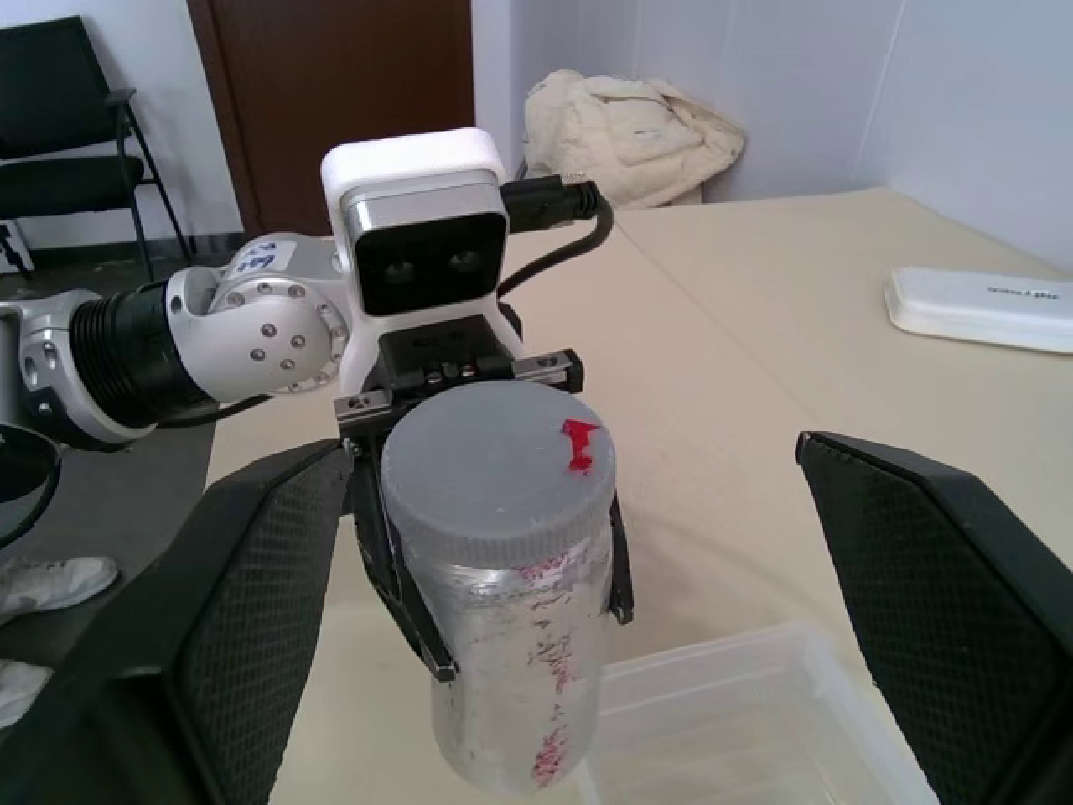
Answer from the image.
The physical width of the grey ribbed lid seen at <482, 487> comes out to 4.2 cm.
The camera sees the grey ribbed lid seen at <482, 487> at a depth of 11.8 cm.
